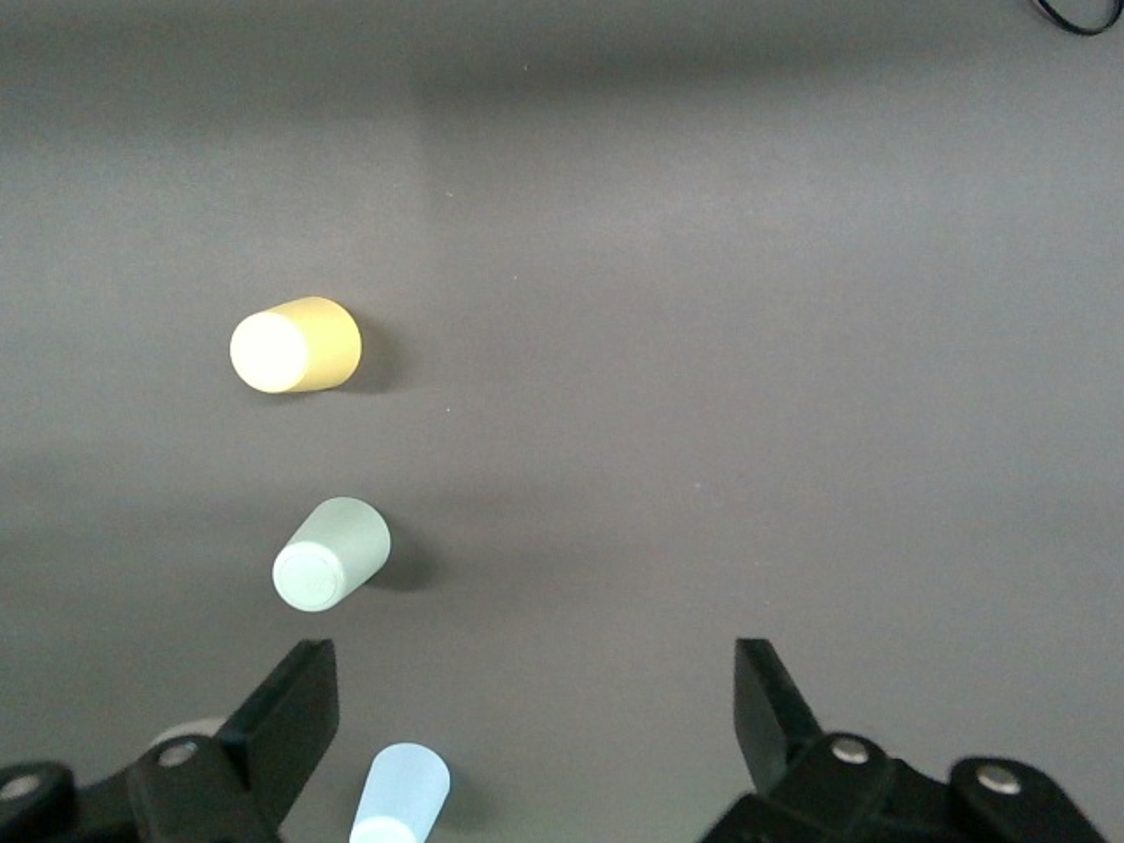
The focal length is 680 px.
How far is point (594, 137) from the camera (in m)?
0.519
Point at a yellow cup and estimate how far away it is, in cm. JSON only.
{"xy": [299, 346], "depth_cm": 47.6}
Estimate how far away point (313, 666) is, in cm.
14.0
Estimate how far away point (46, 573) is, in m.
0.607
